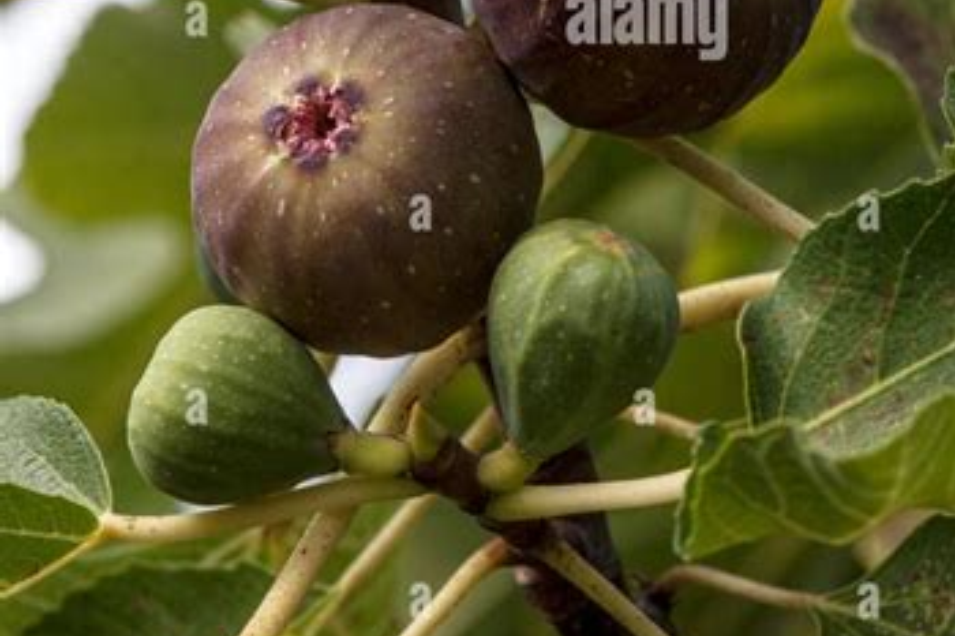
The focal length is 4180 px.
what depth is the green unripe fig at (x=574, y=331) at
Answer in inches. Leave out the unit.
21.7
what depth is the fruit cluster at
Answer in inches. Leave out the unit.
22.2
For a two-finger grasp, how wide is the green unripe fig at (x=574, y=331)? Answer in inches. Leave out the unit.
1.0
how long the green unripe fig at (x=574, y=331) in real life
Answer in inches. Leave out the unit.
1.4
